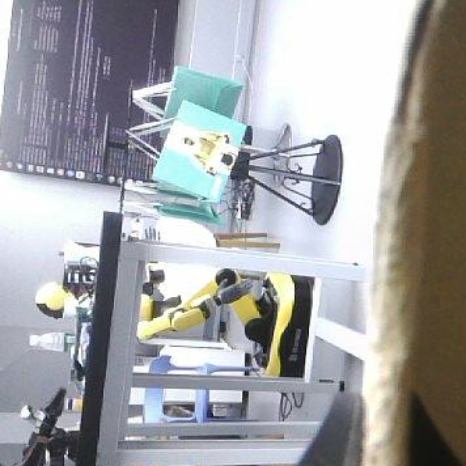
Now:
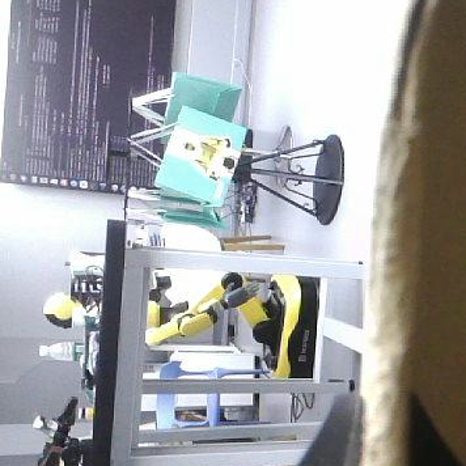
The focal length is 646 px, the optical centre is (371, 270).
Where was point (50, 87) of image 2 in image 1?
[50, 75]
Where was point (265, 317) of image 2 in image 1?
[257, 314]
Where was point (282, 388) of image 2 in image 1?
[271, 386]
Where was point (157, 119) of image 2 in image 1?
[157, 113]
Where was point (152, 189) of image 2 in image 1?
[149, 182]
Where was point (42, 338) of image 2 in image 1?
[33, 327]
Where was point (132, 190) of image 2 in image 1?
[129, 182]
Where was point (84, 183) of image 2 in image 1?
[81, 174]
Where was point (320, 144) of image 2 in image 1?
[319, 144]
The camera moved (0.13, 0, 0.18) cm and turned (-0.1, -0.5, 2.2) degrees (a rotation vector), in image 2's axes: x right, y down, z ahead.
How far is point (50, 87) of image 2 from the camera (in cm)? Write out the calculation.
In image 1: (50, 75)
Lens distortion: small
Without the rotation = (50, 75) rotated by (0.1, 0.5, -2.2) degrees = (50, 87)
Shift in x = 50 - 50 = 0 px, too small to triangulate
Depth by eye ≈ 478.5 cm
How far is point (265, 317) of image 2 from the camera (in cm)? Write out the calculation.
In image 1: (257, 314)
Lens distortion: small
Without the rotation = (257, 314) rotated by (0.1, 0.5, -2.2) degrees = (265, 317)
Shift in x = 265 - 265 = 0 px, too small to triangulate
Depth by eye ≈ 347.9 cm
